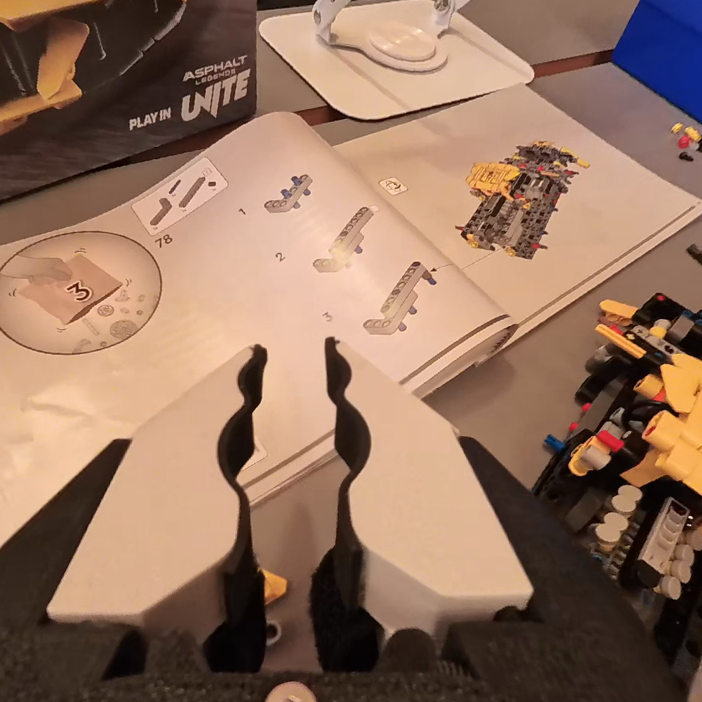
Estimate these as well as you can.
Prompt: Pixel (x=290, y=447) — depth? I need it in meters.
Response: ~0.208 m

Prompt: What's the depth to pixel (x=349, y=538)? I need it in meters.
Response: ~0.073 m

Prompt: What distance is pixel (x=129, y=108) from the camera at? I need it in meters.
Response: ~0.278 m

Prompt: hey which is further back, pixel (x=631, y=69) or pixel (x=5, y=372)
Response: pixel (x=631, y=69)

